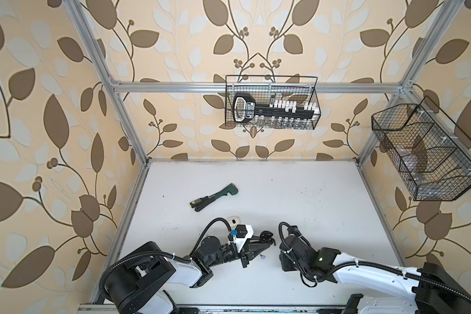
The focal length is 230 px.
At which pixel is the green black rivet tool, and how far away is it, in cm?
(231, 190), 108.6 cm
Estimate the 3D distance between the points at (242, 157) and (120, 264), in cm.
90.9
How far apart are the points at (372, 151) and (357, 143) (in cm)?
8.8
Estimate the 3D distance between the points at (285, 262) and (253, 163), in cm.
60.6
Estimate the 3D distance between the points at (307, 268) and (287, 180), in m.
0.576
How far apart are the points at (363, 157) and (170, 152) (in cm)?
103.7
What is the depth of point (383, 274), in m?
0.490
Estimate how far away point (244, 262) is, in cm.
69.0
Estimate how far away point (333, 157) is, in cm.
125.6
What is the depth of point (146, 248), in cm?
50.8
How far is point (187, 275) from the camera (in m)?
0.587
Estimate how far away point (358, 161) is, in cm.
124.0
